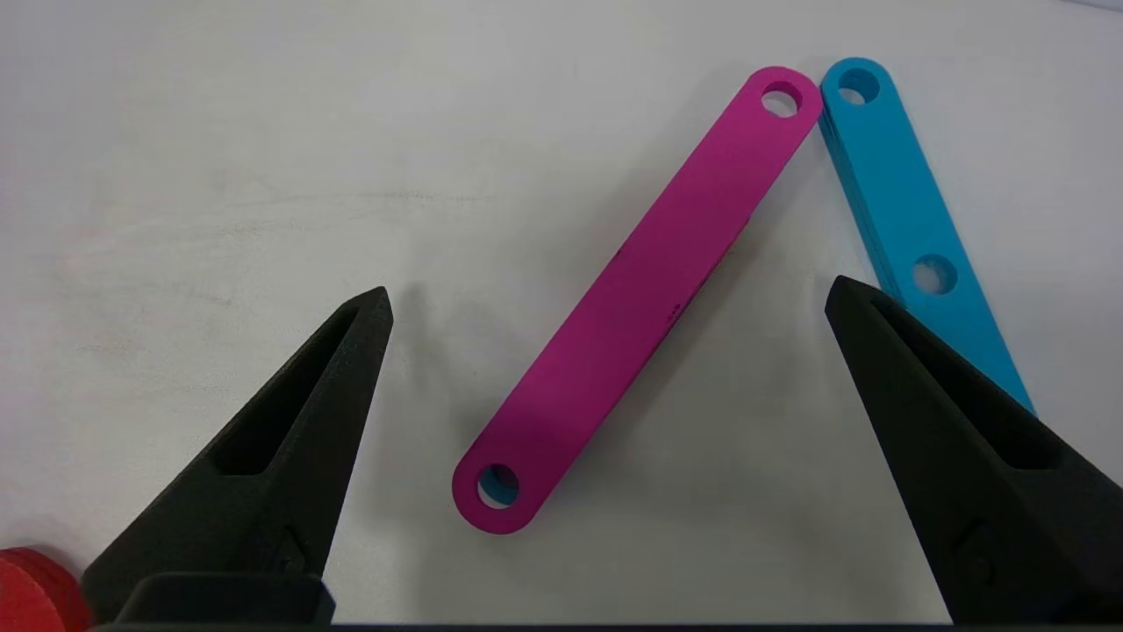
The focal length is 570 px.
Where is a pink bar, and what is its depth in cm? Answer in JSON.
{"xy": [575, 383], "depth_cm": 12.3}
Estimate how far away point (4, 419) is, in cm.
14.0
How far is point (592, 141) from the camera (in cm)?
14.9
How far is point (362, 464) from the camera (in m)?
0.13
